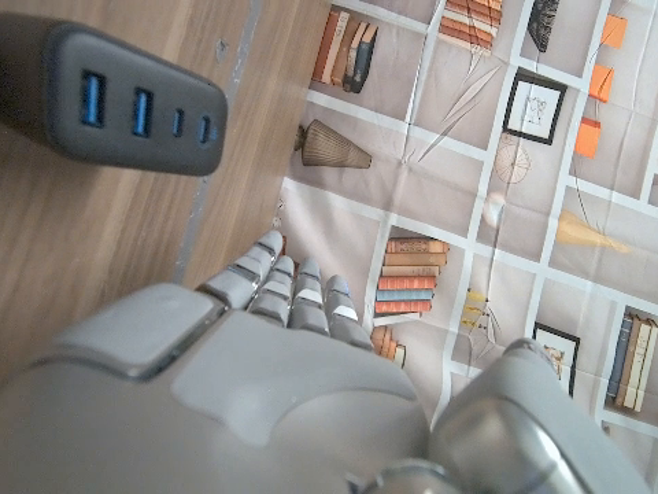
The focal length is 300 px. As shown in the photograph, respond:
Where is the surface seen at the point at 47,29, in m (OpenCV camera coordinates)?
(-0.063, -0.045, 0.073)

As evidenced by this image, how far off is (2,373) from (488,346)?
1.893 feet

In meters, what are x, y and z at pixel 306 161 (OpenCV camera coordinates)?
(-0.037, -0.133, 0.523)

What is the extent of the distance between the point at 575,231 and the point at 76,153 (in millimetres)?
676

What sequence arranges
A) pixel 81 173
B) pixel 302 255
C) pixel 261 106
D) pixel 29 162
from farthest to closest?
pixel 302 255
pixel 261 106
pixel 81 173
pixel 29 162

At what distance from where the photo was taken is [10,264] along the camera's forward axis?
11.4cm

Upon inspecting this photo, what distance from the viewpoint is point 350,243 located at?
0.515m

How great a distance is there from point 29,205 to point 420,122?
1.740 ft

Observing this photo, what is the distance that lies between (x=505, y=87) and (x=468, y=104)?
0.248 ft

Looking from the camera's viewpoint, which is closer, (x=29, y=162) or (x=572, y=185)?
(x=29, y=162)

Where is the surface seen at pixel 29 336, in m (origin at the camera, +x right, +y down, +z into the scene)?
(-0.121, 0.034, 0.128)

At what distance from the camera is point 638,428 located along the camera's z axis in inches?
20.41

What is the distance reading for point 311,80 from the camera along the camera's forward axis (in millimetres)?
537

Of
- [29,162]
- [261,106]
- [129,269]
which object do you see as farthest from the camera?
[261,106]

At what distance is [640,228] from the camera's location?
1.743 feet

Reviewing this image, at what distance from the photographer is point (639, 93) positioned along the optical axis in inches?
21.37

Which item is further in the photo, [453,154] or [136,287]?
[453,154]

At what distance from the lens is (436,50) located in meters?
0.543

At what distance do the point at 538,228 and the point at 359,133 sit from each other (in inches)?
13.88

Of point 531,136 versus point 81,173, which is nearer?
point 81,173

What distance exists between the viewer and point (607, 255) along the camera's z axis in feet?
1.732

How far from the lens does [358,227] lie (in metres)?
0.518
